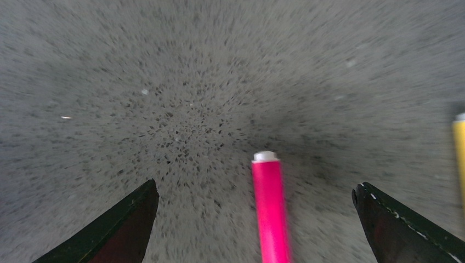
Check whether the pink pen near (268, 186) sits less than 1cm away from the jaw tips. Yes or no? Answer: No
